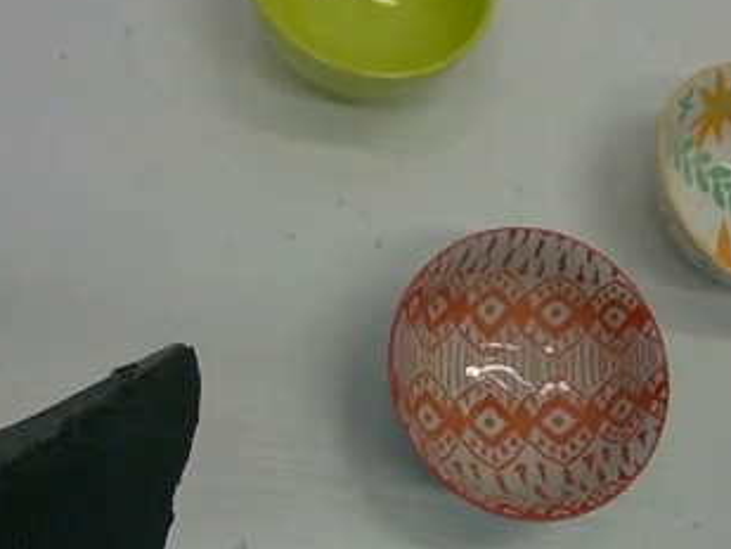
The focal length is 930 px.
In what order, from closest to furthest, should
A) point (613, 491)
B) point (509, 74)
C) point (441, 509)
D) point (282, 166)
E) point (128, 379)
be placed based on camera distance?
1. point (128, 379)
2. point (613, 491)
3. point (441, 509)
4. point (282, 166)
5. point (509, 74)

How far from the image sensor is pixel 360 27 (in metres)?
0.44

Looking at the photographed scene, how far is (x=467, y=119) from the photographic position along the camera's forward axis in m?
0.45

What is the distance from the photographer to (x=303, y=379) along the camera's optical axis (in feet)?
1.30

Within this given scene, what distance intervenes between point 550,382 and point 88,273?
19.7 cm

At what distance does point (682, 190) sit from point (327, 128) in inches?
7.02

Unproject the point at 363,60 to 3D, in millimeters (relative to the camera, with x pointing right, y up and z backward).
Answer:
(0, 100, -436)

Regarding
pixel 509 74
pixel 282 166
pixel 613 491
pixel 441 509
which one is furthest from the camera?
pixel 509 74

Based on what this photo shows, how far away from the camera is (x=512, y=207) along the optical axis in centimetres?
43.9

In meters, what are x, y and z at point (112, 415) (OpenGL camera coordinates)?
(-0.032, -0.018, -0.126)

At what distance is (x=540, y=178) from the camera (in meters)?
0.45

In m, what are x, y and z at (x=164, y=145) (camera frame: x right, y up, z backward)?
(-0.086, 0.057, -0.420)

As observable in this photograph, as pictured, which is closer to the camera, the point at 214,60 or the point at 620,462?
the point at 620,462

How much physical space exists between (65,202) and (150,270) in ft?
0.15

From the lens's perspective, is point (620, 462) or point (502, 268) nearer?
point (620, 462)

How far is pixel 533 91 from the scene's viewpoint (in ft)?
1.52

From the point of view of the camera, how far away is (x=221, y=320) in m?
0.40

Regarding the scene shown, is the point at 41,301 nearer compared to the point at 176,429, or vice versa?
the point at 176,429

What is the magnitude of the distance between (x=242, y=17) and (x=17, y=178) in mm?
125

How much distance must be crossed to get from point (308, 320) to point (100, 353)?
0.08 meters

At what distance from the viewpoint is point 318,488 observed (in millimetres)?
382

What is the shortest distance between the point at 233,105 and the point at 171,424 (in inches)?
12.04

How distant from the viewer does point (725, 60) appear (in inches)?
19.39
